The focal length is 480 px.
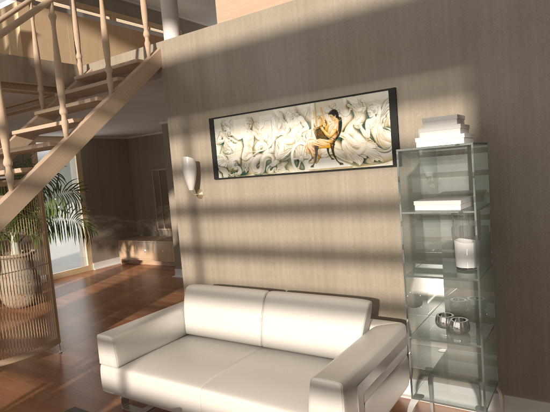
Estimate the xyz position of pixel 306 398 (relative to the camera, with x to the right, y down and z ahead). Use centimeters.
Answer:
(16, 97, 240)

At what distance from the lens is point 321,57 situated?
127 inches

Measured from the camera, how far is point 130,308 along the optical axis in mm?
5830

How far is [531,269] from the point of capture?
2.65 metres

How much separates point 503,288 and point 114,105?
9.71 feet

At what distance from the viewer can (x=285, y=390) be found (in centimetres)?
249

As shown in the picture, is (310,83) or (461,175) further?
(310,83)

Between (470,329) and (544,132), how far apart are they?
112cm

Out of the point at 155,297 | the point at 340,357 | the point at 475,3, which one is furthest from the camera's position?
the point at 155,297

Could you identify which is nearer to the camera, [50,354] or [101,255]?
[50,354]

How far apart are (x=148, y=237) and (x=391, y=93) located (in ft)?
22.5

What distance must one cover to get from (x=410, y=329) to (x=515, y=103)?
1.36 m

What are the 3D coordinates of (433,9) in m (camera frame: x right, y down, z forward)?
(0.93, -1.15, 2.79)

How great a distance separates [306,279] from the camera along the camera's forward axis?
3.48m

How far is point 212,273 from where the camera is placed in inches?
157

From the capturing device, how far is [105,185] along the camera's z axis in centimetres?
888

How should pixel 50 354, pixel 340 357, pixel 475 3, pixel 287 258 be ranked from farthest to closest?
pixel 50 354, pixel 287 258, pixel 475 3, pixel 340 357

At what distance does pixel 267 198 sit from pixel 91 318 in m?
3.14

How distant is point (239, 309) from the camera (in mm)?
3240

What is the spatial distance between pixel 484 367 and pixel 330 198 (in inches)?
57.4

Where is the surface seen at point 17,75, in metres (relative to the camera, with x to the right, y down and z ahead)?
(-2.21, -1.12, 4.09)

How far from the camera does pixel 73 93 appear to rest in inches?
163

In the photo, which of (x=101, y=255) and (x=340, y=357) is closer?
(x=340, y=357)
